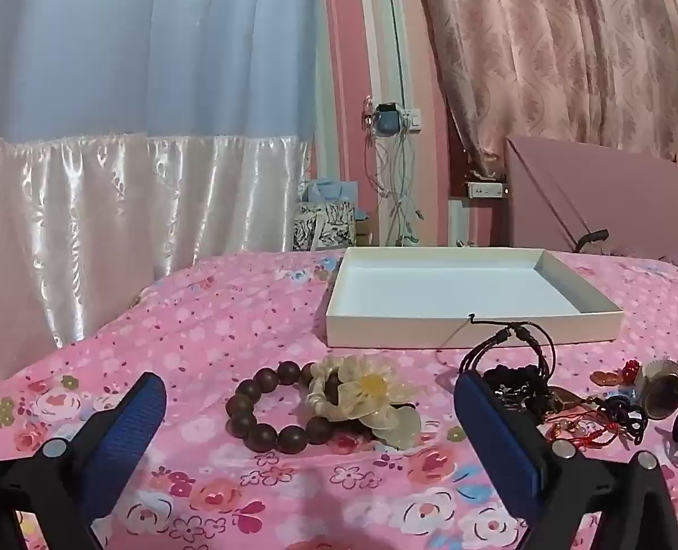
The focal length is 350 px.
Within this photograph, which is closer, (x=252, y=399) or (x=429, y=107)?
(x=252, y=399)

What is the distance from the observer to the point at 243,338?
34.3 centimetres

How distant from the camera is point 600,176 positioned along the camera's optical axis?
1.140 metres

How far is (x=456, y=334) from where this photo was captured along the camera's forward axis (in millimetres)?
314

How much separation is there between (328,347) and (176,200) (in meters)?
0.390

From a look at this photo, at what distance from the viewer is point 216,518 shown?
0.151 m

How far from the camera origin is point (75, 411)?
8.35 inches

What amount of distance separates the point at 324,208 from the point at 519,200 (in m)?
0.760

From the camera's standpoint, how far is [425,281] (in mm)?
489

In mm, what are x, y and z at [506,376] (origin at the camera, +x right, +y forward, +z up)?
(127, 236, -75)

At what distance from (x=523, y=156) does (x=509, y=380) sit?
123.8cm

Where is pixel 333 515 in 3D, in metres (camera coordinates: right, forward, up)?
(0.000, 0.158, -0.130)

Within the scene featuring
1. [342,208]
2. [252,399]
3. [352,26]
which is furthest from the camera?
[352,26]

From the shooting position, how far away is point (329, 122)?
51.87 inches

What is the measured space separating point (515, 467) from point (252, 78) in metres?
0.852

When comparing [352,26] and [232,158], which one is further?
[352,26]

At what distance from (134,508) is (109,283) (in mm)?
347

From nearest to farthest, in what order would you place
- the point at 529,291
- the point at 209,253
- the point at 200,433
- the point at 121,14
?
the point at 200,433 < the point at 121,14 < the point at 529,291 < the point at 209,253

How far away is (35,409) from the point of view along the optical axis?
19.1cm

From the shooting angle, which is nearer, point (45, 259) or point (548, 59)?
point (45, 259)

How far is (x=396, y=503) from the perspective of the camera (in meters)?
0.164

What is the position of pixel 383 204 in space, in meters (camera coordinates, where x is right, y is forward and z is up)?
(0.183, 1.393, 0.283)

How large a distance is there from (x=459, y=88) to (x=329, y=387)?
1.279 metres
